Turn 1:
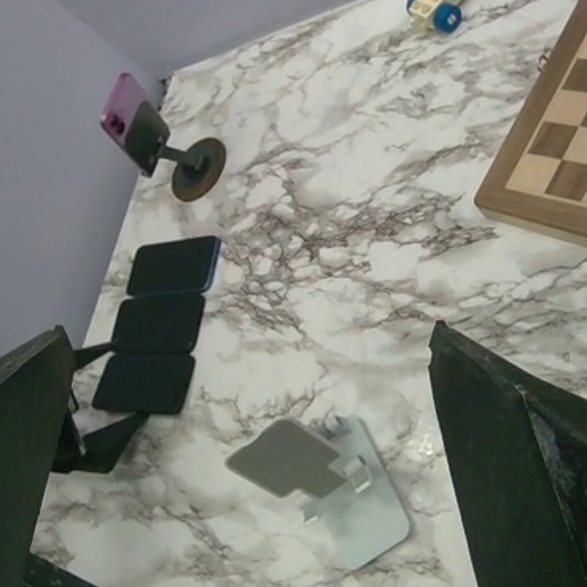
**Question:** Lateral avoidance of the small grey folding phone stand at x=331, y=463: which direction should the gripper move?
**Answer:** Left

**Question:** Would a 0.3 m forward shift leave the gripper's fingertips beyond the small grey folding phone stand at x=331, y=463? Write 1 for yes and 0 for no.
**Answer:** 1

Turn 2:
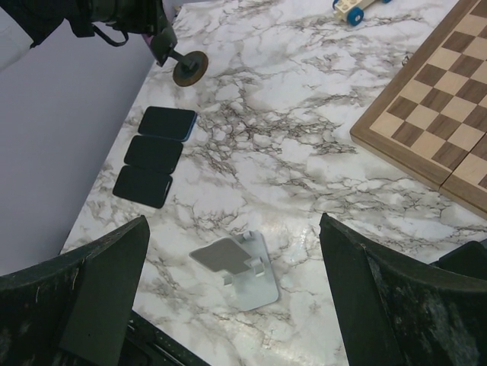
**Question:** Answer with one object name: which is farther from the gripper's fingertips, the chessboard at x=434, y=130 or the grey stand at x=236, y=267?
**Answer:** The chessboard

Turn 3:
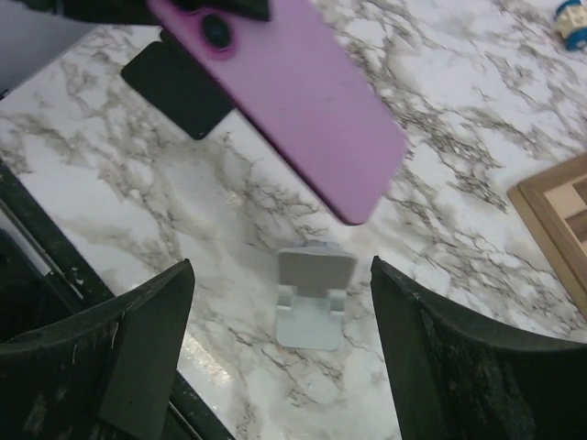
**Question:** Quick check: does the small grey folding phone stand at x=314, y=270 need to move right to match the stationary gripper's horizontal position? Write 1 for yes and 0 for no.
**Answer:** 0

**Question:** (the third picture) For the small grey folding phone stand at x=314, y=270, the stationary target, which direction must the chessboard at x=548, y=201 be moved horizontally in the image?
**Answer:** Left

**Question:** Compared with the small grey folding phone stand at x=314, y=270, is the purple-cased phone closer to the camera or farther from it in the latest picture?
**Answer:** Closer

